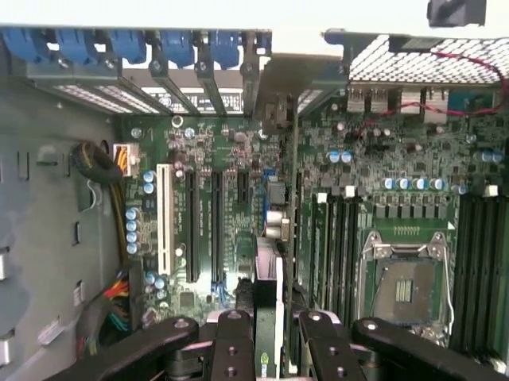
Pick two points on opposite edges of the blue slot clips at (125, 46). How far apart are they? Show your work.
Real size ~ 1.3 cm
Opposite edges: (112, 46), (145, 46)
Size in pixels = 145 - 112 = 33 px
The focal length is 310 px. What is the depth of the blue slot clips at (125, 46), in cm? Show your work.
Distance from the camera = focal length * real size / size in pixels = 310 * 1.3 / 33 = 12.2 cm
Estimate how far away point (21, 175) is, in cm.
14.5
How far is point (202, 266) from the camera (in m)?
0.256
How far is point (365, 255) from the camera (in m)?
0.256
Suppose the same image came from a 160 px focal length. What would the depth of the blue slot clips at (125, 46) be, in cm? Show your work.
Distance from the camera = focal length * real size / size in pixels = 160 * 1.3 / 33 = 6.3 cm
